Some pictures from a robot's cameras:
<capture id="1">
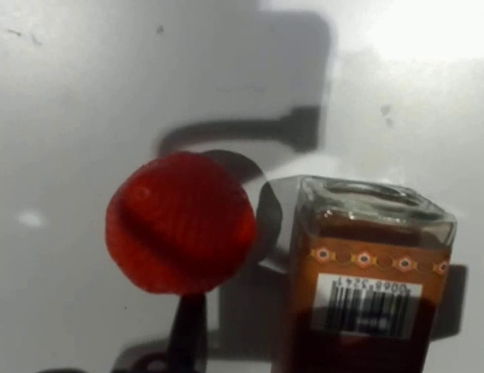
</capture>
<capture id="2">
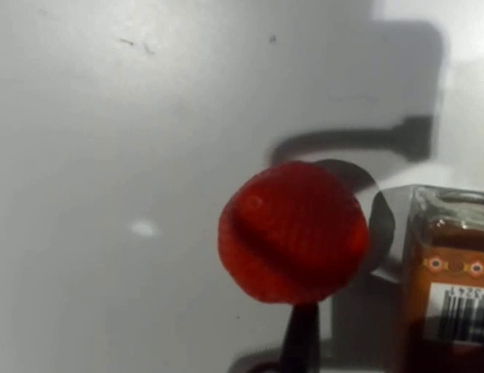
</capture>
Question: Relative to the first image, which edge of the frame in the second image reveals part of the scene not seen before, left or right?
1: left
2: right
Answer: 1

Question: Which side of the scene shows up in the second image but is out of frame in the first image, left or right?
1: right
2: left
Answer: 2

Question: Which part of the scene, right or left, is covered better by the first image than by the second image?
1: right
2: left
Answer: 1

